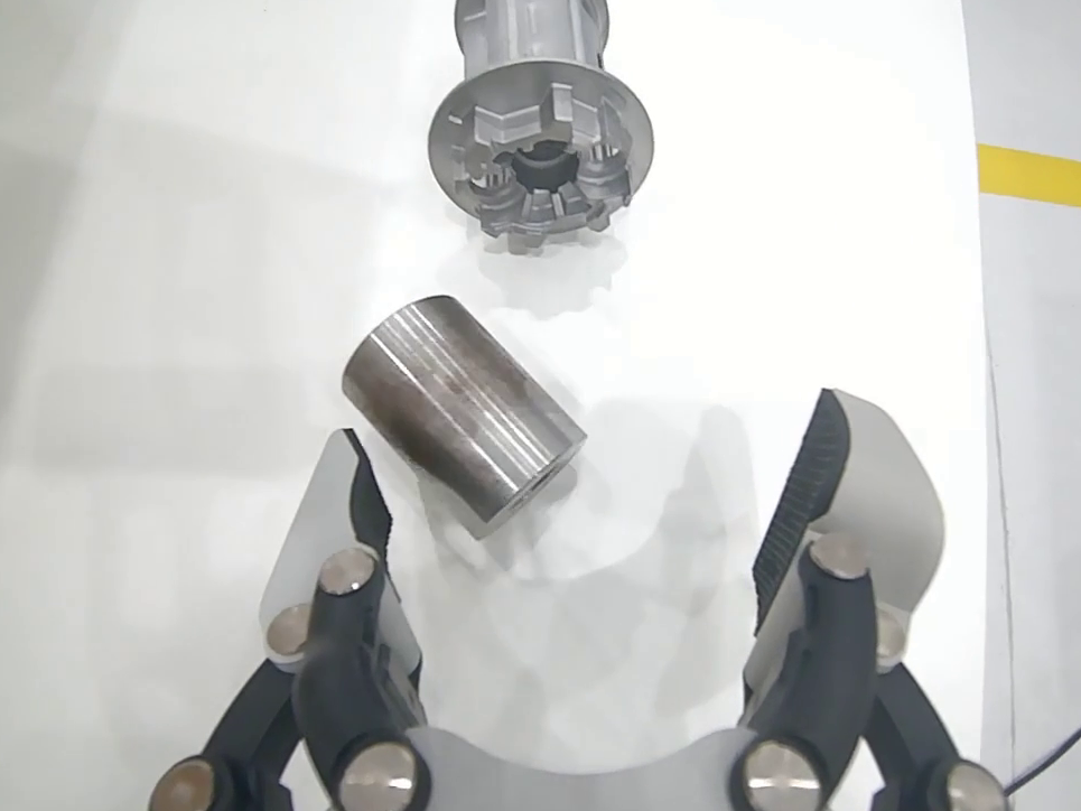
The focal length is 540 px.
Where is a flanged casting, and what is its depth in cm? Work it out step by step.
Location: (538, 137)
Endpoints: (428, 133), (604, 69)
Apparent size = sqrt((604 - 428)^2 + (133 - 69)^2) = 187 px
True size ≈ 4.6 cm
Distance = focal length * true size / apparent size = 540 * 4.6 / 187 = 13.3 cm
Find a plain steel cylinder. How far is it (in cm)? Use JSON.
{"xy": [462, 448], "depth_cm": 12.4}
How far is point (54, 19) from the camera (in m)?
0.177
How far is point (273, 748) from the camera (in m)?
0.078
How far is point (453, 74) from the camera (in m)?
0.181
